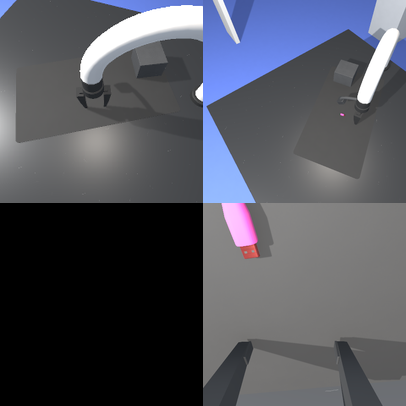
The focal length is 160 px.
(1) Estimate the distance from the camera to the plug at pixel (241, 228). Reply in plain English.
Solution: It's roughly 7.0 centimeters from the lens.
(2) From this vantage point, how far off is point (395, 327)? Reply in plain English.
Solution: About 12.1 centimeters.
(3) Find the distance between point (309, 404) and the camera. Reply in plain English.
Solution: 20.9 centimeters.
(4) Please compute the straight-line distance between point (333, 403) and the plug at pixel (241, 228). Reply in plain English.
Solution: ~22.2 centimeters
